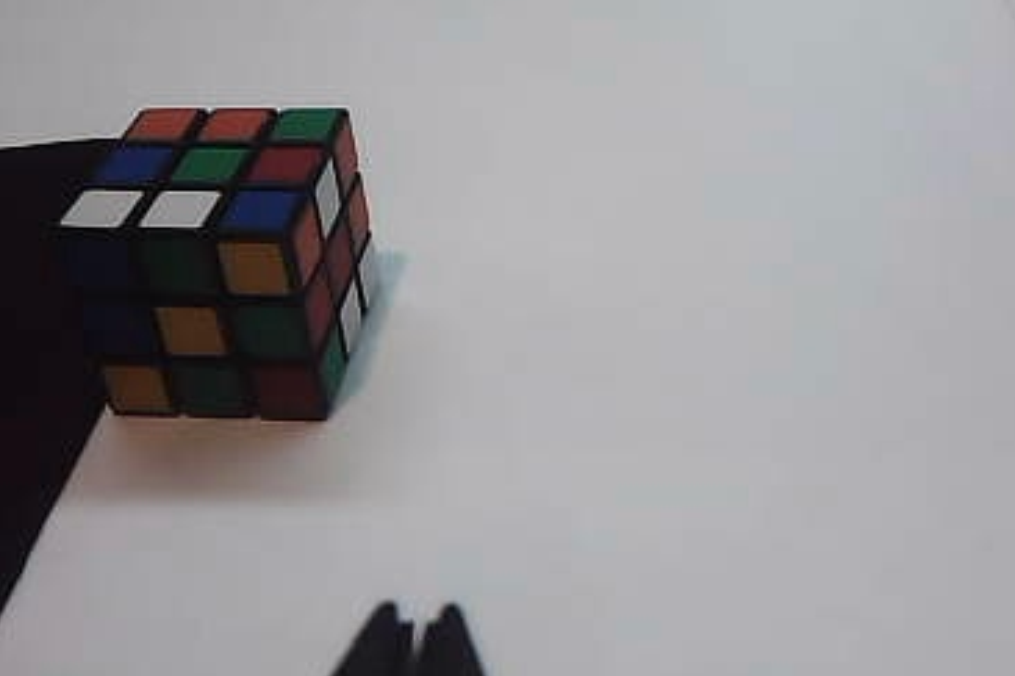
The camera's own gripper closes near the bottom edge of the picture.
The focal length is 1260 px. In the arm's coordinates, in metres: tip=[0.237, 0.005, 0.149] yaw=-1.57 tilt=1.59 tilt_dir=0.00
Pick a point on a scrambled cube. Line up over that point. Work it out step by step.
Scrambled cube: pixel (220, 264)
Where the gripper would land: below the picture
Offset right in the picture ≈ -0.074 m
Offset up in the picture ≈ 0.175 m
Picture right, in the arm's axes = (cos(yaw), sin(yaw)) = (cos(-1.57), sin(-1.57)) = (0.001, -1.000)
Picture up, in the arm's axes = (-sin(yaw), cos(yaw)) = (1.000, 0.001)
Move = offset right × picture right + offset up × picture up = -0.074 × (0.001, -1.000) + 0.175 × (1.000, 0.001) = (0.175, 0.074) m
New position = tip + move = (0.237, 0.005) + (0.175, 0.074) = (0.412, 0.079) m
Length of the move = √(0.175² + 0.074²) = 0.190 m
Lined up before moving (within 0.02 m)? 0.190 ≥ 0.02, so no
